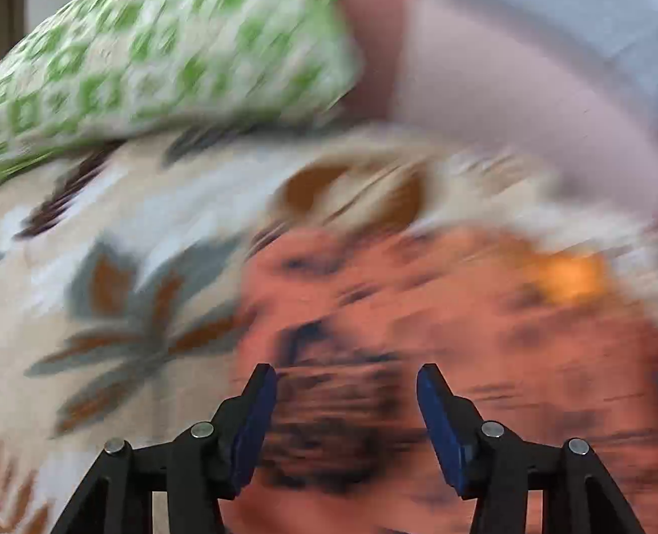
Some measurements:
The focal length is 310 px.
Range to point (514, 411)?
13.9 cm

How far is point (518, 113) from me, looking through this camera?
33.4 cm

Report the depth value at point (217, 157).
25.4 cm

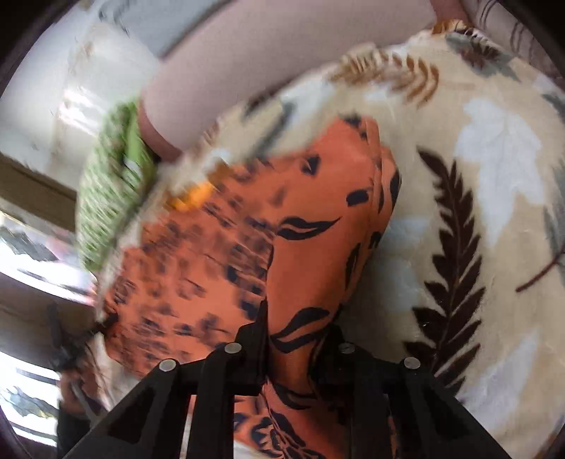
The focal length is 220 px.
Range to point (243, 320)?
15.6 cm

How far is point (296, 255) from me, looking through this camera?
8.3 cm

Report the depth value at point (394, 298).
11.8 cm

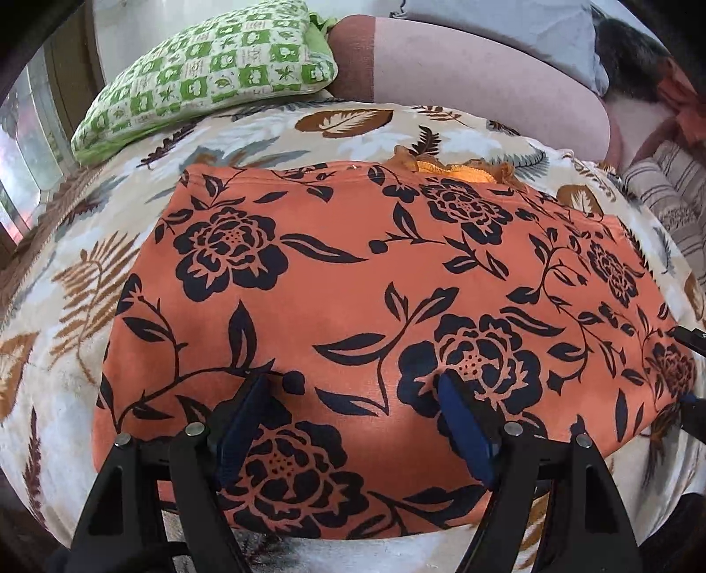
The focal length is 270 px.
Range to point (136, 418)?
8.9 cm

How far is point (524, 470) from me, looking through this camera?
5.2 cm

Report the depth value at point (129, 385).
9.5 cm

